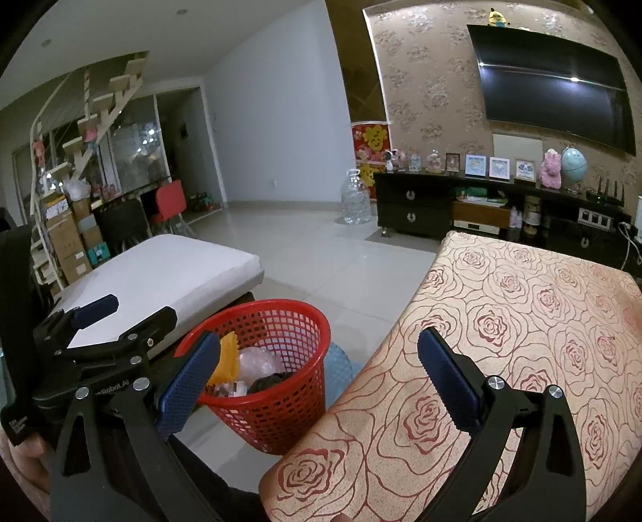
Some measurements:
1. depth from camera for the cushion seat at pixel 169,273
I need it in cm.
about 60.4 cm
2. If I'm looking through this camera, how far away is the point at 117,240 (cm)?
about 177.2 cm
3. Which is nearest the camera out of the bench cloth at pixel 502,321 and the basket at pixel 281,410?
the basket
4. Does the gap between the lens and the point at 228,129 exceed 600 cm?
no
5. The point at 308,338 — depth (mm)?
about 355 mm
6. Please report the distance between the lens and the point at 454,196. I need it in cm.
about 125.4 cm
